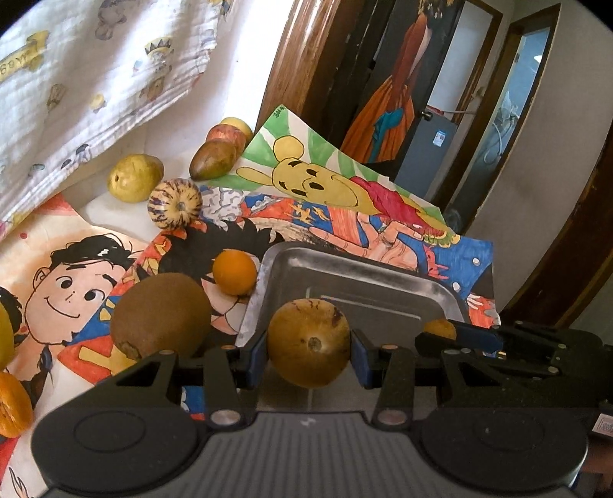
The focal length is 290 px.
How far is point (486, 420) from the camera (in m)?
0.051
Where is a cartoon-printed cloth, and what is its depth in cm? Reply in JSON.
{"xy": [105, 89], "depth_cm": 17.4}
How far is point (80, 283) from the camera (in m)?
0.170
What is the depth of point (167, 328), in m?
0.136
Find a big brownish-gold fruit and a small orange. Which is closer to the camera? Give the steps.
Big brownish-gold fruit: pixel (307, 341), depth ~ 12.7 cm
Small orange: pixel (235, 274), depth ~ 20.4 cm
Depths: 12.7 < 20.4
Closer: big brownish-gold fruit
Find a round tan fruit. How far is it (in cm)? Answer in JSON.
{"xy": [133, 179], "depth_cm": 23.6}
